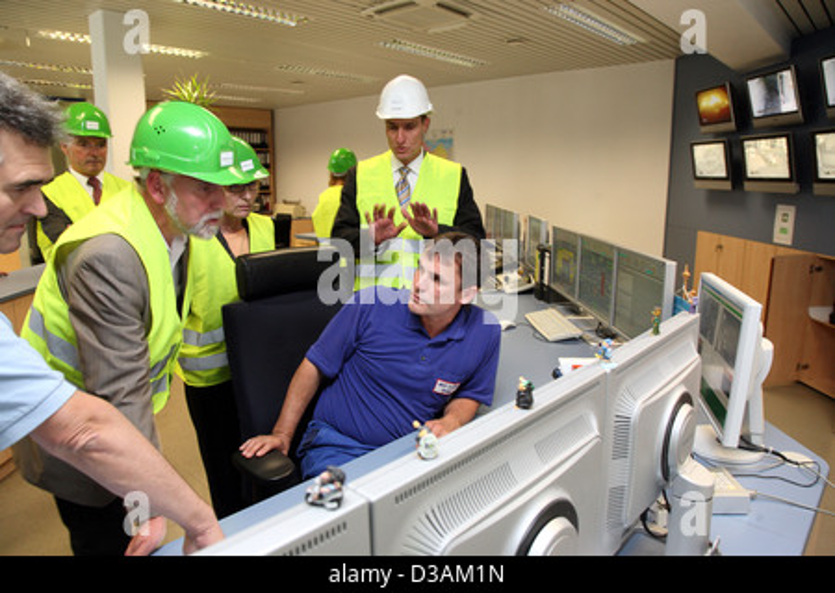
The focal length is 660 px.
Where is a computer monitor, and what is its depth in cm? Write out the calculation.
Position in the image: (501, 480)
Edges: (372, 534), (600, 440)
Apparent size = √((600 - 372)² + (534 - 440)²) = 247 px
True size ≈ 36.0 cm
Depth = focal length · true size / apparent size = 660 · 36.0 / 247 = 96.2 cm
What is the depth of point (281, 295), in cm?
195.3
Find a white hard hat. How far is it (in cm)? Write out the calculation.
Position in the image: (403, 99)
Edges: (377, 106), (427, 93)
Apparent size = √((427 - 377)² + (106 - 93)²) = 52 px
True size ≈ 19.2 cm
Depth = focal length · true size / apparent size = 660 · 19.2 / 52 = 243.7 cm
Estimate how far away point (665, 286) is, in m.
2.217
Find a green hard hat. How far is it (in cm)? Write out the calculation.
Position in the image: (186, 143)
Edges: (136, 126), (242, 175)
Apparent size = √((242 - 136)² + (175 - 126)²) = 117 px
True size ≈ 26.5 cm
Depth = focal length · true size / apparent size = 660 · 26.5 / 117 = 149.5 cm
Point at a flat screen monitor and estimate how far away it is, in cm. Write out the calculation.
Position in the image: (732, 369)
Edges: (728, 282), (735, 462)
Apparent size = √((735 - 728)² + (462 - 282)²) = 180 px
True size ≈ 44.2 cm
Depth = focal length · true size / apparent size = 660 · 44.2 / 180 = 162.1 cm
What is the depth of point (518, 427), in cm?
98.2
